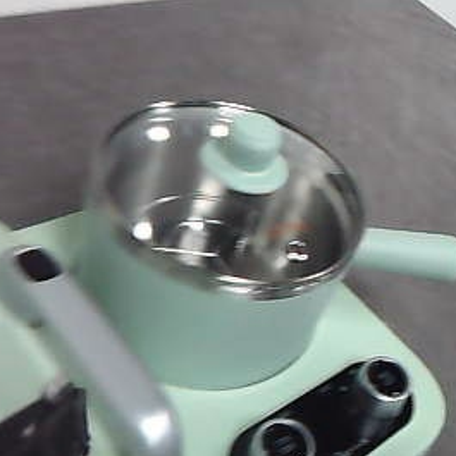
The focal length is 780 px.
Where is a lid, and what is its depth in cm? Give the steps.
Position in the image: (217, 191)
Edges: (102, 148), (355, 247)
Size in pixels = √((355 - 102)² + (247 - 148)²) = 272 px
Physical size ≈ 15.3 cm
Distance from the camera = focal length × physical size / size in pixels = 780 × 15.3 / 272 = 43.9 cm
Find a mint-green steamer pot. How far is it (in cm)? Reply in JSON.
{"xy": [202, 269], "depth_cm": 39.2}
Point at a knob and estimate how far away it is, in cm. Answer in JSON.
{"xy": [283, 444], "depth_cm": 41.2}
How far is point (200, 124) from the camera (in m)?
0.50
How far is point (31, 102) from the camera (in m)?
0.67
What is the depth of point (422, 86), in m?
0.93
